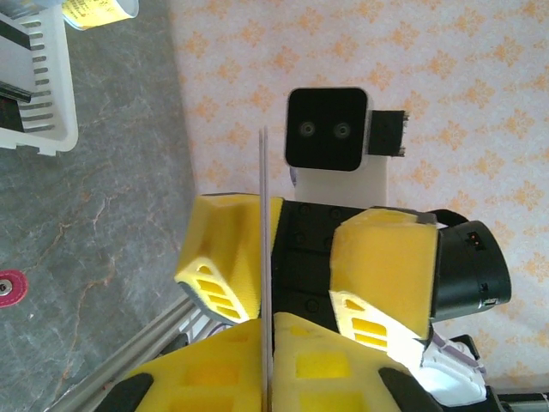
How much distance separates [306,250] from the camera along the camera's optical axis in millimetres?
166

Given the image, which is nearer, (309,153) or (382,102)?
(309,153)

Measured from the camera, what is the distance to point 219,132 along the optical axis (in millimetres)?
732

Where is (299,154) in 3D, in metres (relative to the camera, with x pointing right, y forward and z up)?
(0.016, 0.178, 0.027)

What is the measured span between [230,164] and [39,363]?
52.4 centimetres

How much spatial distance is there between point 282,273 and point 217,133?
610 millimetres

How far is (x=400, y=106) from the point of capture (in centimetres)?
68.5

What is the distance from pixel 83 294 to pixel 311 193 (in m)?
0.262

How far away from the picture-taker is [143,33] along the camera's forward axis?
54.0 centimetres

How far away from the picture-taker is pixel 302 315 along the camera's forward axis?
15.5 cm

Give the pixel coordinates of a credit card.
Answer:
[263,215]

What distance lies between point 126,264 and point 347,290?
376mm

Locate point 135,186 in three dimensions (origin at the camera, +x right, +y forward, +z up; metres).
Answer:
(-0.179, 0.449, 0.027)

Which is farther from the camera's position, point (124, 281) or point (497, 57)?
point (497, 57)

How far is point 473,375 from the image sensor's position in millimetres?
363

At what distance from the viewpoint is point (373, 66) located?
2.257ft

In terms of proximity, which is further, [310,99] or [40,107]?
[40,107]

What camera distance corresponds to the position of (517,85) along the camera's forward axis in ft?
2.147
